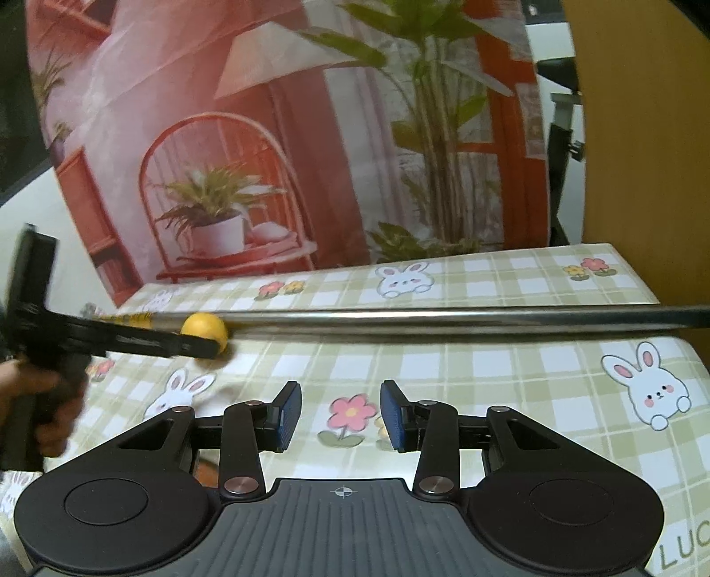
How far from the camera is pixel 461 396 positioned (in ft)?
0.82

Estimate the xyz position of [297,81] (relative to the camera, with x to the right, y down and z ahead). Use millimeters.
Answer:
(-78, -416, 495)

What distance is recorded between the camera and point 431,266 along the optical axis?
17.27 inches

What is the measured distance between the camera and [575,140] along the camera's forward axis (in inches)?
23.28

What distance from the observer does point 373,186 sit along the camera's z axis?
0.60 metres

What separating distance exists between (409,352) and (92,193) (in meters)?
0.91

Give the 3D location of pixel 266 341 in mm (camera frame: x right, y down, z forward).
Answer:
(-88, 36, 382)

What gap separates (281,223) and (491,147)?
0.45 m

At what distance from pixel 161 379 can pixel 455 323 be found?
346 mm

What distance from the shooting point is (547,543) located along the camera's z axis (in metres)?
0.03

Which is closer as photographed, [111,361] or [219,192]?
[111,361]

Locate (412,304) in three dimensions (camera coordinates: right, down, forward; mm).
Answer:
(81, -7, 372)

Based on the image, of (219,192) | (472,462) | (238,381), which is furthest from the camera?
(219,192)

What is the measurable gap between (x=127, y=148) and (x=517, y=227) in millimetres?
886

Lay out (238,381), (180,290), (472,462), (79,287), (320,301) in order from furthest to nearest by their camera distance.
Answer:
(79,287) > (180,290) > (320,301) > (238,381) > (472,462)

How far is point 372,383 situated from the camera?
29.0cm

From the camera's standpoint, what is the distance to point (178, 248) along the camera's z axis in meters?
0.76

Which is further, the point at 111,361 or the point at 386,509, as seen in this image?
the point at 111,361

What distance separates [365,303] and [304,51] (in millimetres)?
468

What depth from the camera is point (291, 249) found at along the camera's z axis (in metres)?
0.71

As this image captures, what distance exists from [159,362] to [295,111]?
19.12 inches

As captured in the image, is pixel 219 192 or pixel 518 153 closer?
pixel 518 153

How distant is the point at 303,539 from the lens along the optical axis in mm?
43
